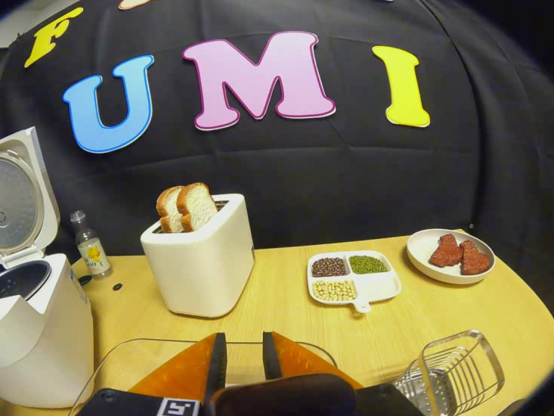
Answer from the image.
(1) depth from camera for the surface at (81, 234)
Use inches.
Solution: 17.0 in
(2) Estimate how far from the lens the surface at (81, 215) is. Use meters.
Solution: 0.432 m
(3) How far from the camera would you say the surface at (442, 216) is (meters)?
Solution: 0.668 m
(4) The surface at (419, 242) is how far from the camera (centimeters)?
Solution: 46.4 cm
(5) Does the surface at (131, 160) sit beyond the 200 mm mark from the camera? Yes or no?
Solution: yes
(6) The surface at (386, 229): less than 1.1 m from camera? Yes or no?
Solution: yes
